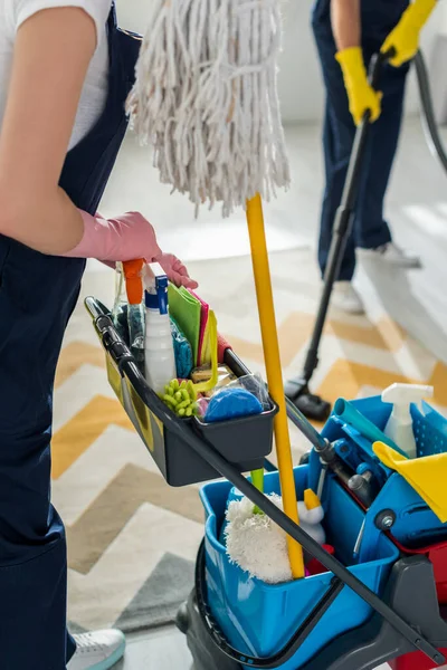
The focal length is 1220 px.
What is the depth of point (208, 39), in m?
1.812
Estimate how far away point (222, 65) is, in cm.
181.3
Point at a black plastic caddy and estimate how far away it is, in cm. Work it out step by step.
Position in the image: (165, 440)
Endpoints: (85, 304), (248, 471)
Apparent size = sqrt((248 - 85)^2 + (471 - 304)^2) = 233 px
True size ≈ 39.2 cm
Depth = focal length * true size / apparent size = 1220 * 39.2 / 233 = 205.3 cm
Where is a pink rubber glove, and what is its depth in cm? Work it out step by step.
Position in the image: (126, 245)
Endpoints: (84, 228), (197, 284)
Apparent size = sqrt((197 - 84)^2 + (284 - 228)^2) = 126 px
True size ≈ 21.0 cm
Depth = focal length * true size / apparent size = 1220 * 21.0 / 126 = 203.3 cm
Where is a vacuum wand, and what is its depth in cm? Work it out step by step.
Position in the image: (335, 260)
Endpoints: (305, 414), (379, 56)
Apparent size = sqrt((379 - 305)^2 + (414 - 56)^2) = 366 px
True size ≈ 101.6 cm
Depth = focal length * true size / apparent size = 1220 * 101.6 / 366 = 338.7 cm
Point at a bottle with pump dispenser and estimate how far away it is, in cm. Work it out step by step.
Position in the image: (158, 331)
Endpoints: (154, 262), (160, 392)
Apparent size = sqrt((160 - 154)^2 + (392 - 262)^2) = 130 px
True size ≈ 21.8 cm
Depth = focal length * true size / apparent size = 1220 * 21.8 / 130 = 204.6 cm
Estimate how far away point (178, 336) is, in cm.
210.8
